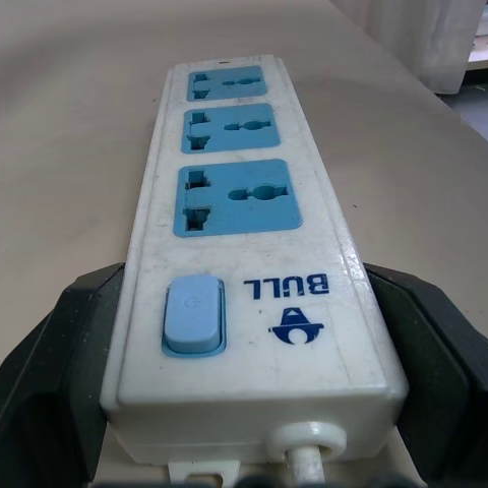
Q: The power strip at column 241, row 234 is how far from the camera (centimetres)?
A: Its depth is about 10.0 cm.
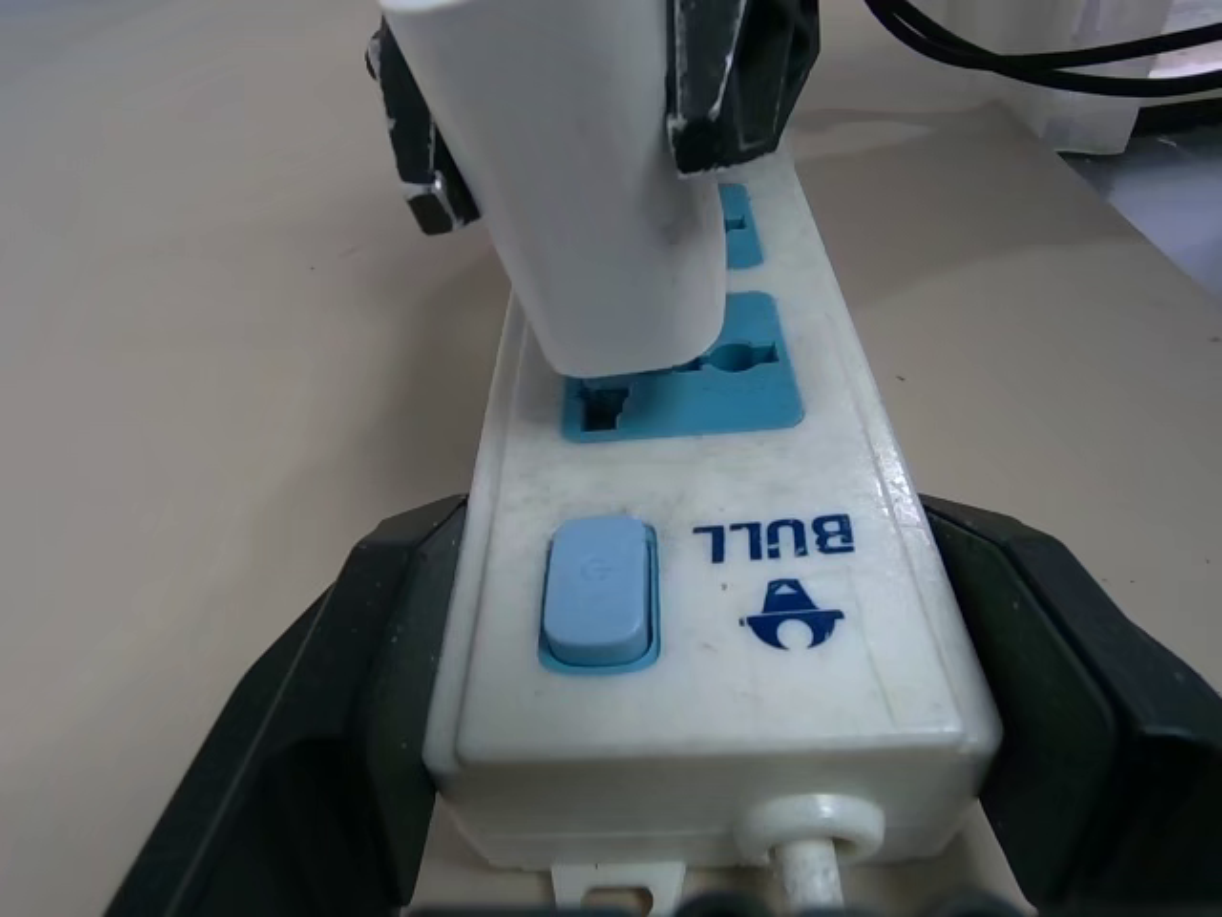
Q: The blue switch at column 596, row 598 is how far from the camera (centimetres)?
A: Its depth is about 8.1 cm.
